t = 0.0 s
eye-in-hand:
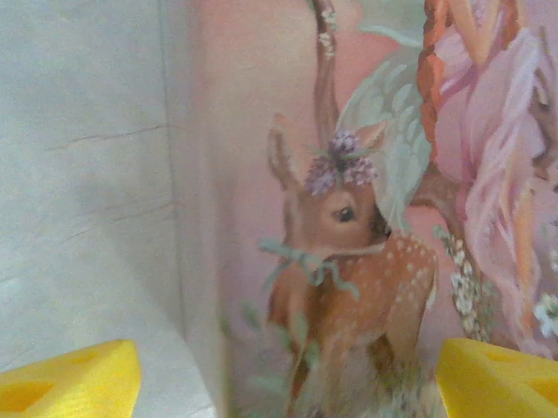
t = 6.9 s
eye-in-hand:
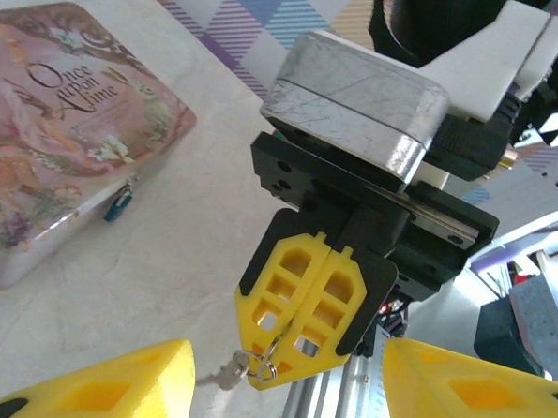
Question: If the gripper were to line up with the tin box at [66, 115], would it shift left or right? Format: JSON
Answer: {"result": "left"}

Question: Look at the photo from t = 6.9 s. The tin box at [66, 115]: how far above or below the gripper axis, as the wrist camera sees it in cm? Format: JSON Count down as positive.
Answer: {"down_cm": -1.6}

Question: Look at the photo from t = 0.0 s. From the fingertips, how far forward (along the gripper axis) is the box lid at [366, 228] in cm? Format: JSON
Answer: {"result_cm": 0.8}

